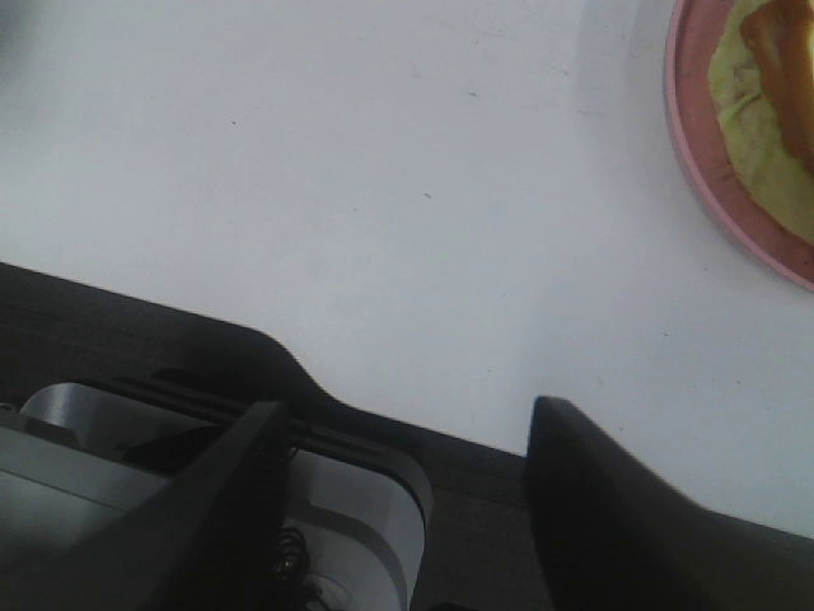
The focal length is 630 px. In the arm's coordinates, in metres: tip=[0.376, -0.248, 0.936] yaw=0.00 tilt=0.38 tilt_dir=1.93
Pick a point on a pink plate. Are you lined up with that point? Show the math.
Pink plate: pixel (712, 192)
Spot straight below the gripper: (451, 343)
Offset right in the picture ≈ 0.114 m
Offset up in the picture ≈ 0.070 m
Picture right, in the arm's axes = (cos(yaw), sin(yaw)) = (cos(0.00), sin(0.00)) = (1.000, 0.000)
Picture up, in the arm's axes = (-sin(yaw), cos(yaw)) = (0.000, 1.000)
Move = offset right * picture right + offset up * picture up = 0.114 * (1.000, 0.000) + 0.070 * (0.000, 1.000) = (0.114, 0.070) m
Target = tip + move = (0.376, -0.248) + (0.114, 0.070) = (0.490, -0.178) m
Length of the move = sqrt(0.114^2 + 0.070^2) = 0.134 m
Lined up (within 0.02 m)? 0.134 >= 0.02, so no
